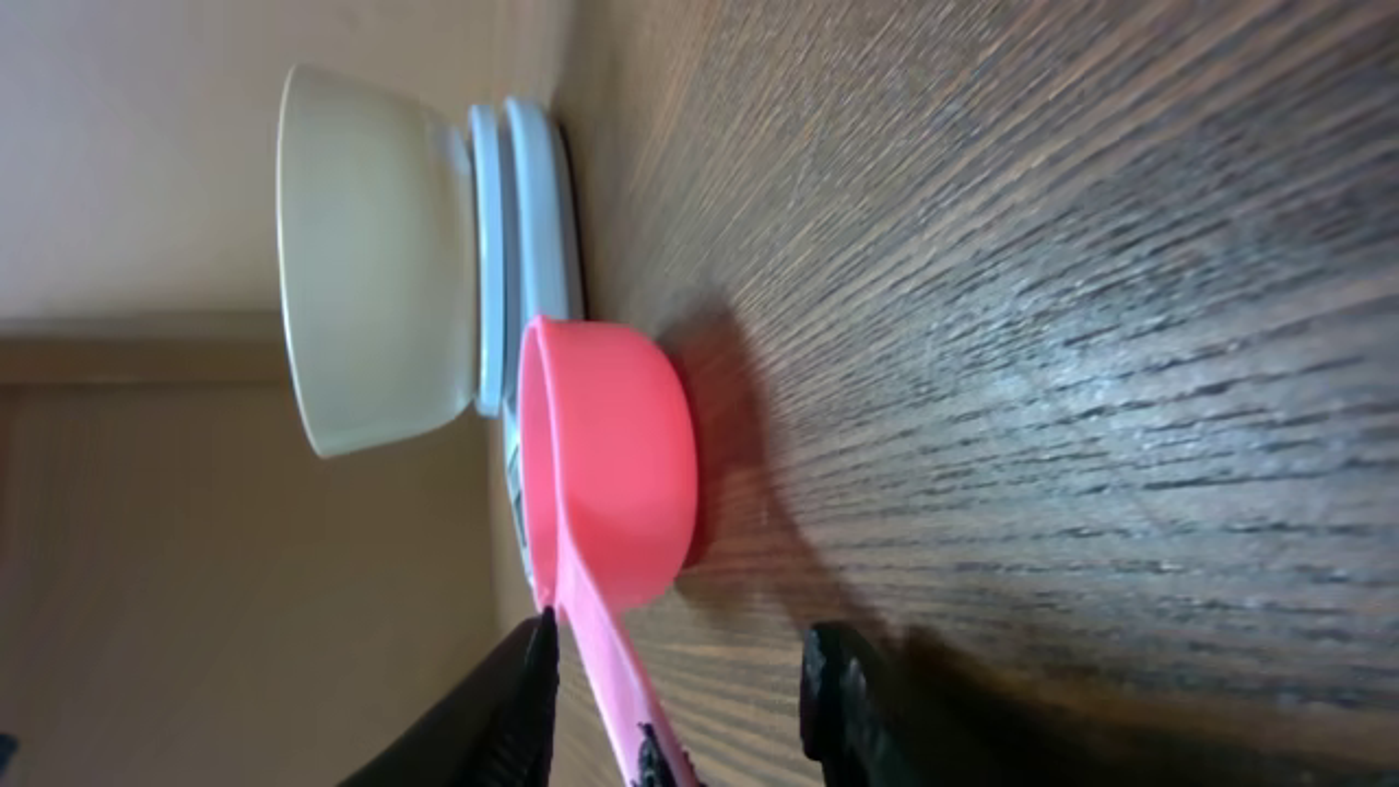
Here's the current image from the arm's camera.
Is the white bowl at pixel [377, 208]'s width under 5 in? Yes
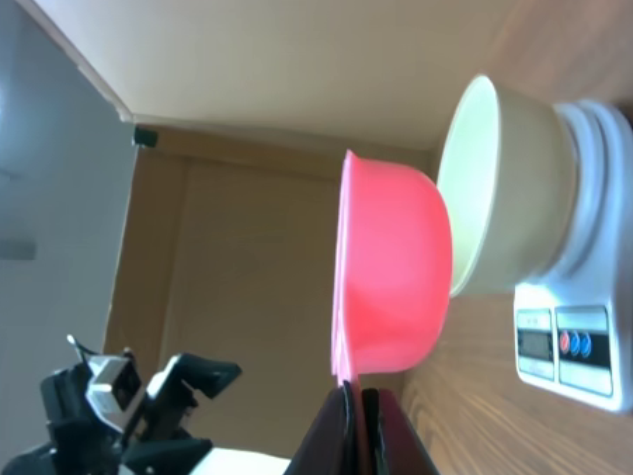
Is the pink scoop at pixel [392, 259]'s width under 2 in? Yes
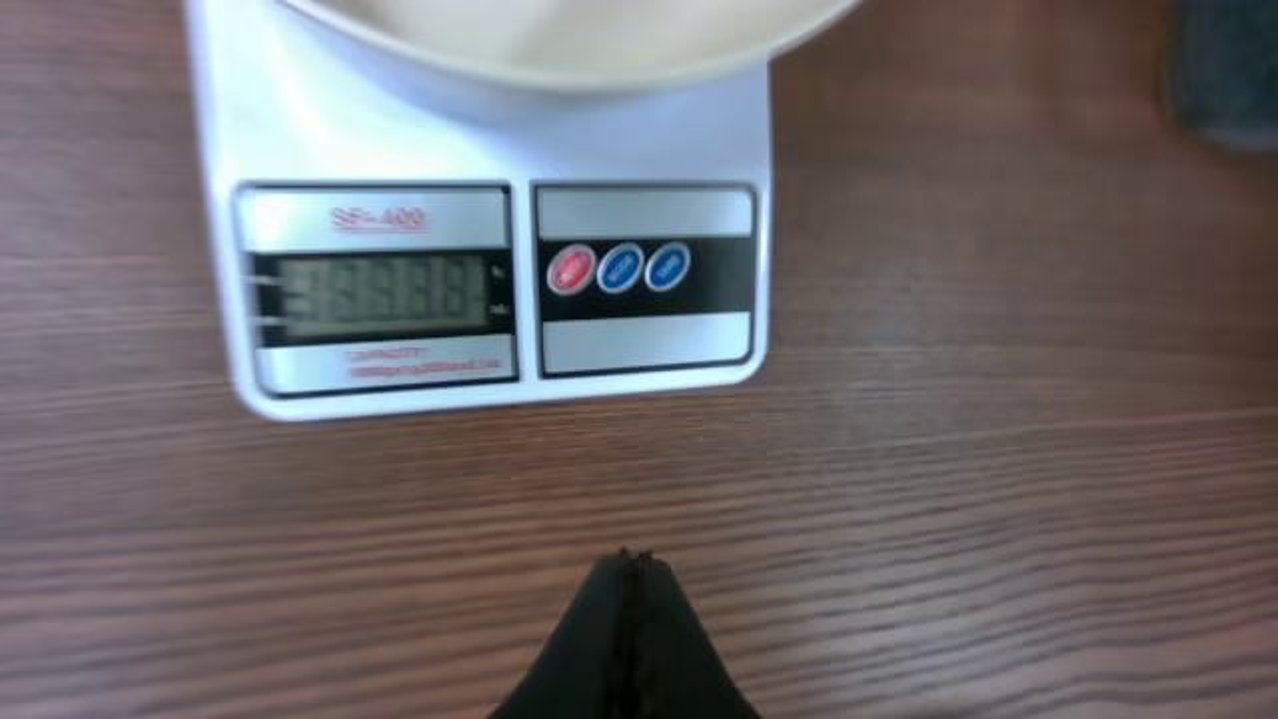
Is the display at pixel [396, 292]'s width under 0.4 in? No
